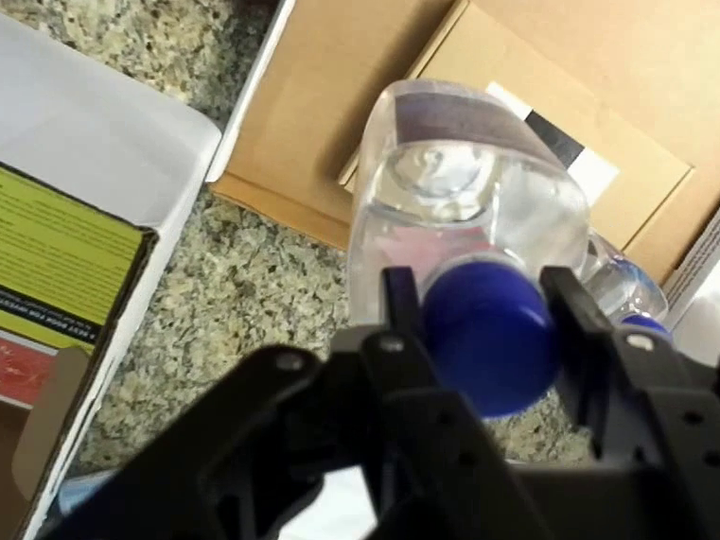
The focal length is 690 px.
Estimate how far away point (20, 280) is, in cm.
52.3
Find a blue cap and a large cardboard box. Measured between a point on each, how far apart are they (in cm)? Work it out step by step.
Blue cap: pixel (488, 323), depth ≈ 14.3 cm
Large cardboard box: pixel (715, 40), depth ≈ 53.0 cm
Offset in the image plane ≈ 30.3 cm
Depth offset = 53.0 − 14.3 = 38.7 cm
Total distance = √(offset in the image plane² + depth offset²) = √(30.3² + 38.7²) = 49.2 cm
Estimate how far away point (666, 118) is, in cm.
55.0
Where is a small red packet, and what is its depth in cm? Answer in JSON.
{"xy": [13, 369], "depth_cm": 57.7}
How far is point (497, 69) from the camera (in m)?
0.506
